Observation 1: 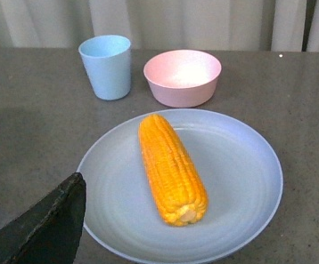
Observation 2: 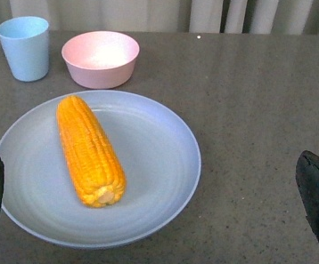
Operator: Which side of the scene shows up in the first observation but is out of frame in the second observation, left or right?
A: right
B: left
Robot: B: left
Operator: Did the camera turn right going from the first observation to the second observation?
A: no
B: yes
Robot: B: yes
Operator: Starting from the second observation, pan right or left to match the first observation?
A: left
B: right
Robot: A: left
